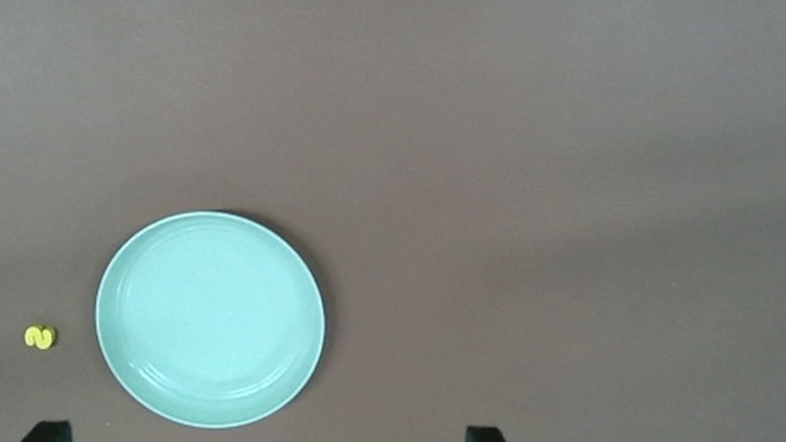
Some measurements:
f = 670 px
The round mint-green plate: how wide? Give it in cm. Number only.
19.7
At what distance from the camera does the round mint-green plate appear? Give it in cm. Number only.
59.1
